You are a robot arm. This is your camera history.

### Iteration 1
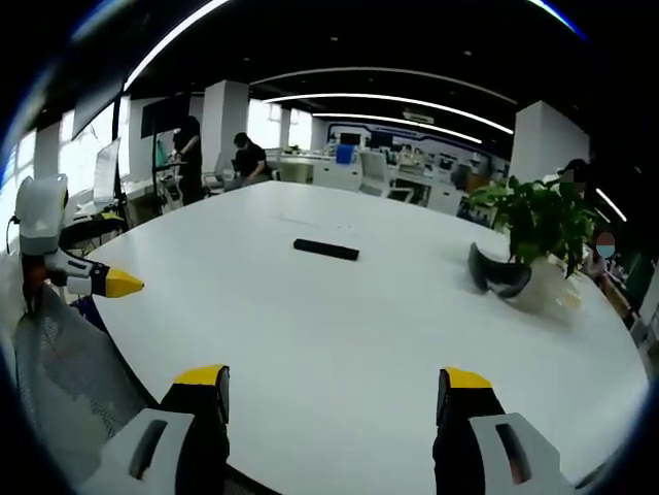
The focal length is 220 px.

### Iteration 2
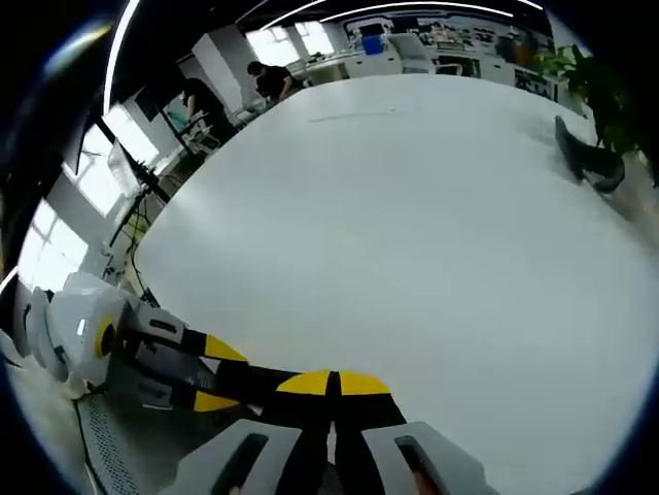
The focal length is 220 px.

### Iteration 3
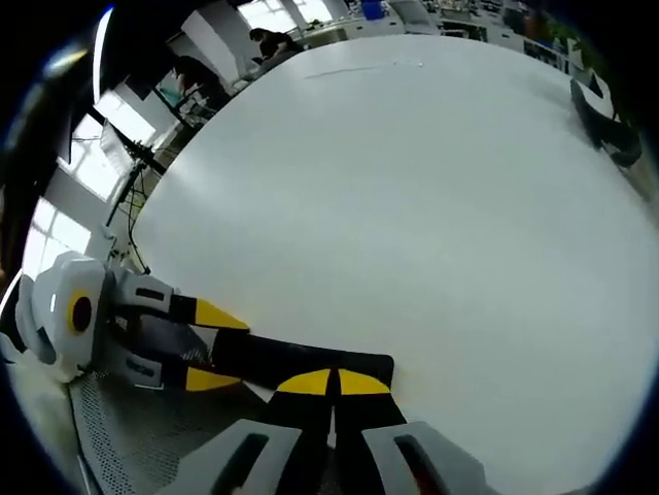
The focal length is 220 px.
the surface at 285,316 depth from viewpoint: 0.17 m.
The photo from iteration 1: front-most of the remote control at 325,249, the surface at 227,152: The remote control at 325,249.
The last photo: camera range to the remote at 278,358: 0.15 m.
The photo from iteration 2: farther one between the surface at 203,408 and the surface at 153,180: The surface at 153,180.
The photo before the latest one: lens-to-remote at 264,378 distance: 0.17 m.
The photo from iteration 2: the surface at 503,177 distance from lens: 0.21 m.
